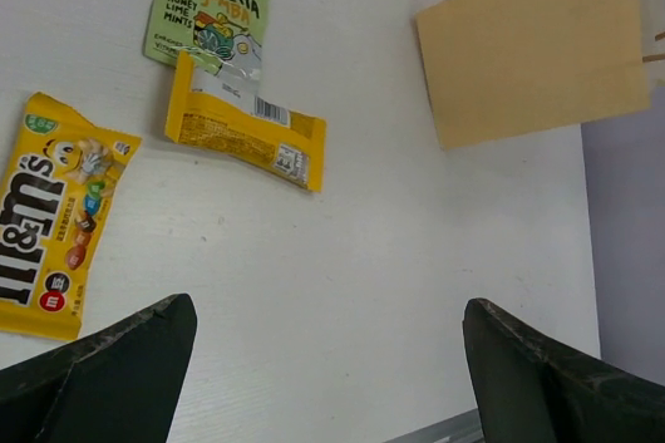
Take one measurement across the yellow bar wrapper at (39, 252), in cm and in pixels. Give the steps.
Physical span: about 13.0 cm
Opposite edges: (9, 330), (90, 121)
Span in the image = sqrt((90 - 9)^2 + (330 - 121)^2) = 224 px
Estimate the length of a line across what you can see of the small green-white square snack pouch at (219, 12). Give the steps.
Physical span: about 8.9 cm
Opposite edges: (155, 0), (266, 21)
Span in the image = sqrt((266 - 155)^2 + (21 - 0)^2) = 113 px
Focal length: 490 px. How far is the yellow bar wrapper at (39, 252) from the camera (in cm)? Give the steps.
Depth = focal length * physical span / span in the image = 490 * 13.0 / 224 = 28.4 cm
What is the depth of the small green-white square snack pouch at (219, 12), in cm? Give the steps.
Depth = focal length * physical span / span in the image = 490 * 8.9 / 113 = 38.6 cm
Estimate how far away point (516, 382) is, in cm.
10.3
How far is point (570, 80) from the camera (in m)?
0.44
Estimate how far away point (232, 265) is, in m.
0.37
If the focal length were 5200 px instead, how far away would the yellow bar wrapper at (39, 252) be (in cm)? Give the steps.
Depth = focal length * physical span / span in the image = 5200 * 13.0 / 224 = 301.8 cm
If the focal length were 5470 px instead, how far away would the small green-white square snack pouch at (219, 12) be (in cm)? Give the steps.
Depth = focal length * physical span / span in the image = 5470 * 8.9 / 113 = 430.8 cm
